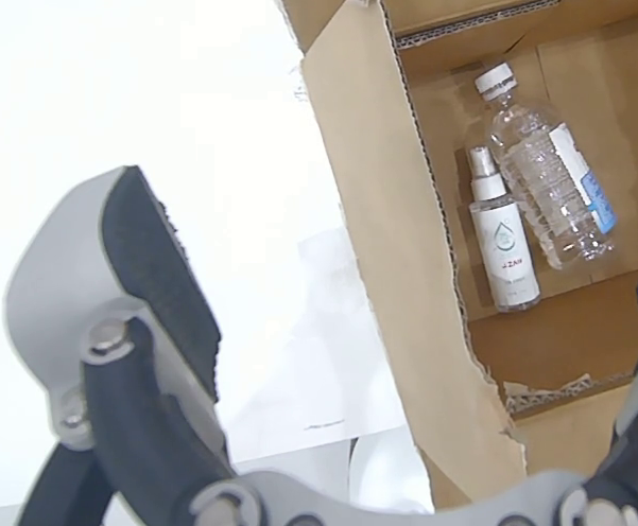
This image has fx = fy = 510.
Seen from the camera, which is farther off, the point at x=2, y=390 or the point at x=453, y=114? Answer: point at x=2, y=390
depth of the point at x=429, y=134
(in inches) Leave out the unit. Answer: 16.4
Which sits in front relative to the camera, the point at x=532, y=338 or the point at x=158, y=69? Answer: point at x=532, y=338
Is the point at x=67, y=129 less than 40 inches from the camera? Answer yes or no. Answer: Yes.
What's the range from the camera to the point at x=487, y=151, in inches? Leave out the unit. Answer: 15.5
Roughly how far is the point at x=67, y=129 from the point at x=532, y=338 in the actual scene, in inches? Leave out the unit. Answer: 16.6
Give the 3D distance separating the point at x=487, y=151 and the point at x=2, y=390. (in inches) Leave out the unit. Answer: 18.8
